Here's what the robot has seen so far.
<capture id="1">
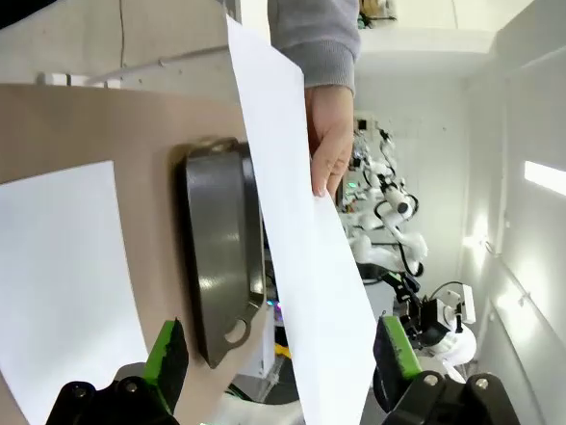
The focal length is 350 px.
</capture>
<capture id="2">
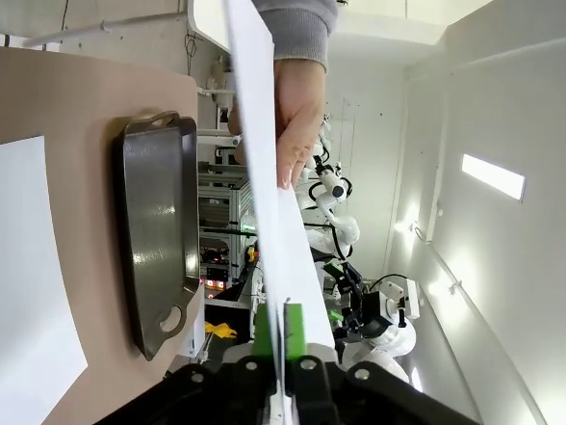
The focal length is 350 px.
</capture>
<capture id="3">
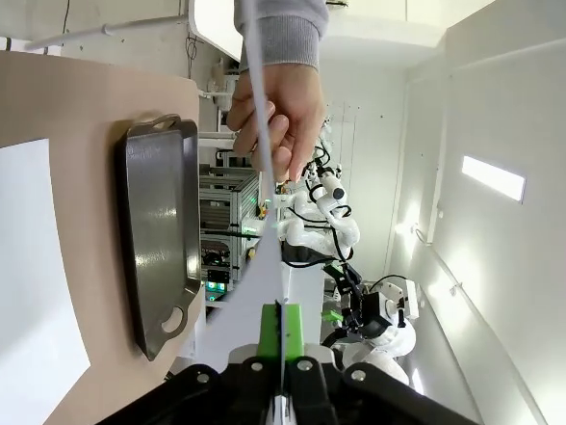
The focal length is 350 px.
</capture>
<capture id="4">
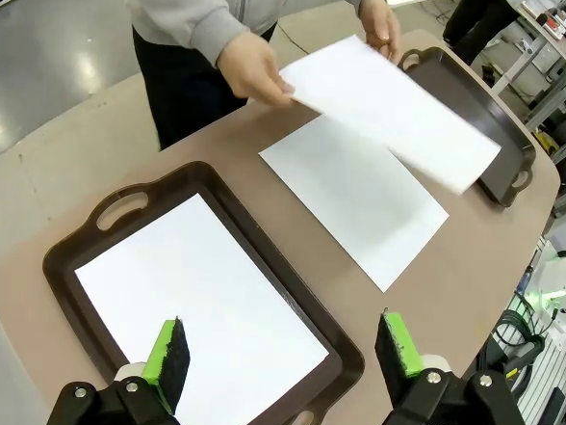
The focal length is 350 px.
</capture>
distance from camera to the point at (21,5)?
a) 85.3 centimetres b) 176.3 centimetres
b
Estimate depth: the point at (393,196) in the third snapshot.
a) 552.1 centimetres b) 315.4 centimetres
a
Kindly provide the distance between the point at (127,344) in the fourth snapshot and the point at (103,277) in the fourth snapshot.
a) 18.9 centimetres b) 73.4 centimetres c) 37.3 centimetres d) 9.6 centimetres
d
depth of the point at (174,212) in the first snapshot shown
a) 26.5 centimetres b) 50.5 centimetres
b
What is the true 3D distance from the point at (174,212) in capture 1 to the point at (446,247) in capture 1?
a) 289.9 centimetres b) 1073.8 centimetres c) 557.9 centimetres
c
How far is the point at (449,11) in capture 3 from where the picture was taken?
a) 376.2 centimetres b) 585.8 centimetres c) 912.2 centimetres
a
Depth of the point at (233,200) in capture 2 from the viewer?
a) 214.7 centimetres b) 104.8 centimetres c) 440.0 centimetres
a
